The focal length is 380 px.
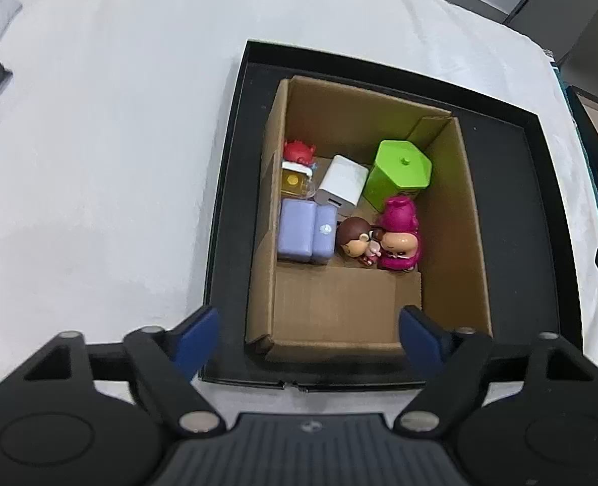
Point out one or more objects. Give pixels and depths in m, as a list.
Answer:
- black tray (233, 189): 0.341 m
- green hexagonal container (402, 171): 0.313 m
- brown-haired doll (357, 237): 0.308 m
- open cardboard box (455, 234): 0.287 m
- magenta doll (400, 234): 0.309 m
- lilac case (304, 229): 0.287 m

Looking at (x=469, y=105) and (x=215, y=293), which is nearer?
(x=215, y=293)

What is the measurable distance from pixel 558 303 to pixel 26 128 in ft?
2.162

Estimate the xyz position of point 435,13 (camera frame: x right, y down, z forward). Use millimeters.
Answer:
(232, -389, 524)

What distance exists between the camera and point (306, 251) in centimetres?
28.5

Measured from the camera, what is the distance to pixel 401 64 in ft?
1.499

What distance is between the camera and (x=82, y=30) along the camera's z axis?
14.77 inches

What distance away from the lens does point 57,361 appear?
0.268 ft

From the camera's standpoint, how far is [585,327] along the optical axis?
0.378 meters

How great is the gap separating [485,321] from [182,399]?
0.232 meters

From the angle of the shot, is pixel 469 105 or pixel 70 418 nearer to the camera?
pixel 70 418

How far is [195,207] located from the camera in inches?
12.92

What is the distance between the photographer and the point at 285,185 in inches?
12.37

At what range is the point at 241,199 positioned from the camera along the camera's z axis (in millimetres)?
339

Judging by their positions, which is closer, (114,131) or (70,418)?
(70,418)

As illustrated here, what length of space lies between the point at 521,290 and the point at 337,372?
246mm

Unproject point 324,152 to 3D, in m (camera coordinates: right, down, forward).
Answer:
(0.024, -0.087, 0.353)

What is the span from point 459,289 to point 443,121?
5.83 inches
